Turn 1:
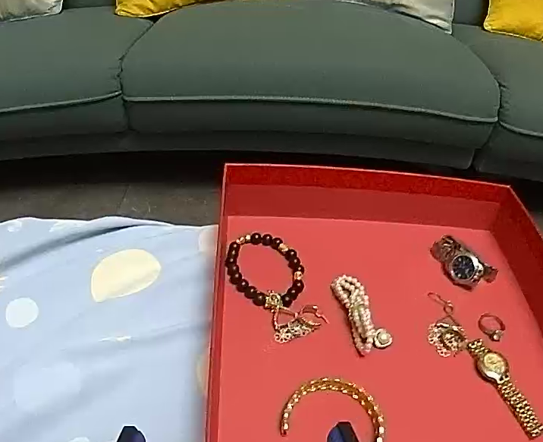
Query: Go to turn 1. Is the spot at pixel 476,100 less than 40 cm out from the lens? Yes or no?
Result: no
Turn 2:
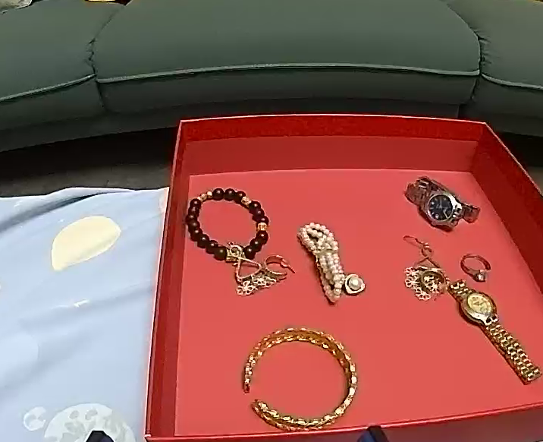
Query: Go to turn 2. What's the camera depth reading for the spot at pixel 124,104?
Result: About 82.6 cm.
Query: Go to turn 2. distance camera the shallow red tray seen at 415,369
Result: The camera is 23.2 cm from the shallow red tray seen at 415,369.
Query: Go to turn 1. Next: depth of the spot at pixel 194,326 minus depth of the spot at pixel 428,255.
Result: Approximately -7.2 cm.
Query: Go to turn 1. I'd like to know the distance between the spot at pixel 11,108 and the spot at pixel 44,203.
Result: Somewhere around 31.8 cm.
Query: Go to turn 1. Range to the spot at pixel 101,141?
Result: Looks like 89.5 cm.
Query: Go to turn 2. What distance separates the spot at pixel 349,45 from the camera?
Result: I'd say 77.7 cm.
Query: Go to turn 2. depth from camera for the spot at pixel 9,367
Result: I'd say 22.3 cm.
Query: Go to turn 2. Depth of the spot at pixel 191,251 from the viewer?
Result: Its depth is about 29.6 cm.
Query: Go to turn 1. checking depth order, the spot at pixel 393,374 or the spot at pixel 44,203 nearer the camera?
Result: It looks like the spot at pixel 393,374 is nearer.
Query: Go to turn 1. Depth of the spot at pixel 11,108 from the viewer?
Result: Its depth is about 79.0 cm.
